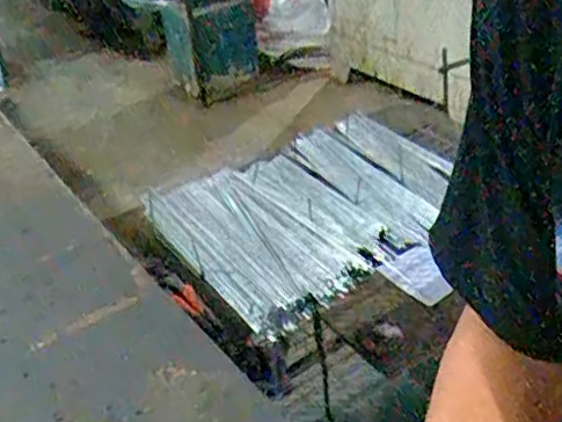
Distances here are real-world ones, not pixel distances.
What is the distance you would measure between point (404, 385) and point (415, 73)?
57.86 inches

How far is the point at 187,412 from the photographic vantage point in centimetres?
62.8

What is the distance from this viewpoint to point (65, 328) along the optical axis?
71.8 cm

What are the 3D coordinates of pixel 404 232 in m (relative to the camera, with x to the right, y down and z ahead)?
(0.189, 0.033, 1.056)

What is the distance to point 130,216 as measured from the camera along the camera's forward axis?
1.095 m

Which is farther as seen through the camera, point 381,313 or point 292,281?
point 381,313

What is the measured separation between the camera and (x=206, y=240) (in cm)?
102.7

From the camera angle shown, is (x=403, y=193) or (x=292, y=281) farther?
(x=403, y=193)

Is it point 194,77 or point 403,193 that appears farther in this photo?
point 194,77

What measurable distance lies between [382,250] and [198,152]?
1939 mm

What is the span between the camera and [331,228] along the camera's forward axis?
106.2cm

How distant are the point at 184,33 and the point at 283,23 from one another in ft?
1.351

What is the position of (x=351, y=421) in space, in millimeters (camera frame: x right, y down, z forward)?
(133, 397, 1311)

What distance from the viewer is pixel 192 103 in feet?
9.151

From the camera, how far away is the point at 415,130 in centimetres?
130.0

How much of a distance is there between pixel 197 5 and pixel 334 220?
1750 mm

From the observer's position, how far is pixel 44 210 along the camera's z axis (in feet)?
3.176

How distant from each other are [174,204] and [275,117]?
190.3 centimetres

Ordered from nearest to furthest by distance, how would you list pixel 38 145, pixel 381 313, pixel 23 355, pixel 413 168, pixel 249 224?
pixel 23 355, pixel 249 224, pixel 413 168, pixel 381 313, pixel 38 145

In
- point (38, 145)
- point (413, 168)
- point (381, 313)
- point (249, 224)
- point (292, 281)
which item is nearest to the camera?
point (292, 281)

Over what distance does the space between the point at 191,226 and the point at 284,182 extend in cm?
19.1

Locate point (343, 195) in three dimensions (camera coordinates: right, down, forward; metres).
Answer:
(0.102, -0.026, 1.136)

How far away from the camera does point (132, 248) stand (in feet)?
3.548
